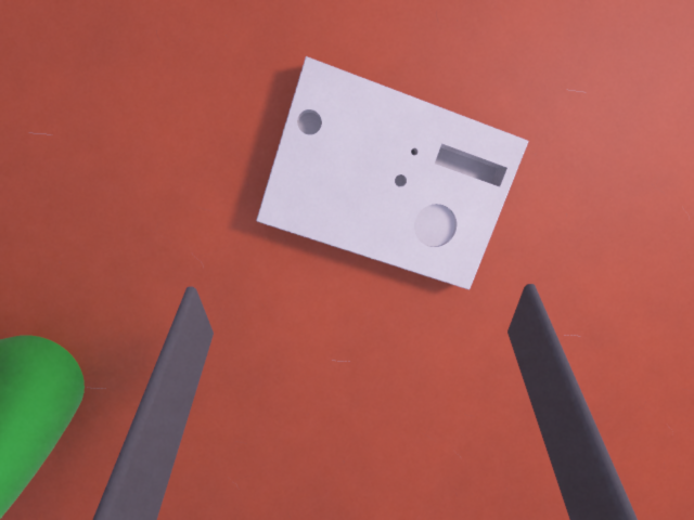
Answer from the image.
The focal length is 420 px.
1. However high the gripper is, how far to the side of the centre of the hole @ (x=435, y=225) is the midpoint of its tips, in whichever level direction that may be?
around 60 mm
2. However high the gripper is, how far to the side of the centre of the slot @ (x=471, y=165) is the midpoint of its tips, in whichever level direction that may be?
around 91 mm
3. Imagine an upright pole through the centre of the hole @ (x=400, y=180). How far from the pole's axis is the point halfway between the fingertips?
around 53 mm
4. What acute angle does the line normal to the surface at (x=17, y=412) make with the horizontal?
around 6°
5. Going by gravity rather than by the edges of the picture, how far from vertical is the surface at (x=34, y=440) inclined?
around 6°
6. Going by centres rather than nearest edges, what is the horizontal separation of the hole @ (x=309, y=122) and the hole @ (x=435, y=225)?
around 95 mm
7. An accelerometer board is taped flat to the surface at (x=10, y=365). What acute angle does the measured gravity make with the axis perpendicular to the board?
around 82°
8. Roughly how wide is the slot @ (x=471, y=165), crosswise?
around 12 mm
